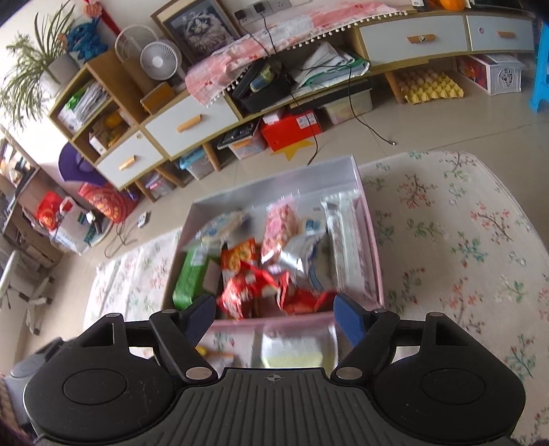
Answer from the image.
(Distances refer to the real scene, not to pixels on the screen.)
Point (101,377) and point (345,385) are 6.1 centimetres apart.
Taking depth into account, point (486,166) and point (413,100) are 81.1 centimetres apart.
Comparing point (413,100) with point (486,166), the object at greater depth is point (413,100).
From the lens, point (403,250) is about 25.0 centimetres away.
Looking through the camera, point (101,377) is about 4.6 centimetres away.
